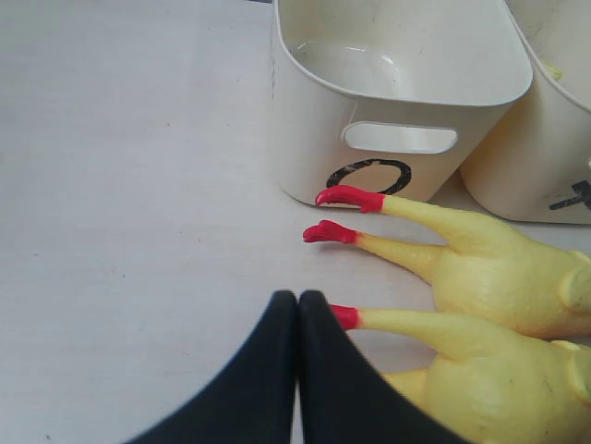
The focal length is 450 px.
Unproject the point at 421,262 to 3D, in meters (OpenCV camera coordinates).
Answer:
(0.098, 0.047, 0.350)

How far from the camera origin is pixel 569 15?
495mm

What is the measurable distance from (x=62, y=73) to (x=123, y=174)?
0.136 m

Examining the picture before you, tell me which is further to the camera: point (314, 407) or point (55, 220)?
point (55, 220)

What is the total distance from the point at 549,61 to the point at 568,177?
231 millimetres

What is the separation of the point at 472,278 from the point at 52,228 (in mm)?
305

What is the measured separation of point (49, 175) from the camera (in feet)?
1.225

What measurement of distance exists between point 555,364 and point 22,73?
48.3cm

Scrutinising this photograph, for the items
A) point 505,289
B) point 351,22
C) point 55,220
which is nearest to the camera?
point 505,289

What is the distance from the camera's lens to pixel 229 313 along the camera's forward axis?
333 millimetres

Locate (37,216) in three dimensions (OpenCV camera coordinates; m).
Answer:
(-0.197, 0.012, 0.351)

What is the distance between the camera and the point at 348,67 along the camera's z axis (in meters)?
0.507

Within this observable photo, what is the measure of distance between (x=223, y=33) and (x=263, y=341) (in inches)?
18.92

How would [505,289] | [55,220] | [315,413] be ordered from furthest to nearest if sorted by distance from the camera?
1. [55,220]
2. [505,289]
3. [315,413]

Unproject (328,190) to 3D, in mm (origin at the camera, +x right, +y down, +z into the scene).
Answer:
(24, -8, 326)

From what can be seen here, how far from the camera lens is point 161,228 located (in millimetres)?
362

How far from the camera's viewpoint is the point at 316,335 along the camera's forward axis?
91 millimetres

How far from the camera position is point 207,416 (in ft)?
0.209

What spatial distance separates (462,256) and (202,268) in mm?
189

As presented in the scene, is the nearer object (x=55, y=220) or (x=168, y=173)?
(x=55, y=220)

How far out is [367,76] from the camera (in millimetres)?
504

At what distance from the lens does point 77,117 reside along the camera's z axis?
412 millimetres

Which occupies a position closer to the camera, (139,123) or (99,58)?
(139,123)
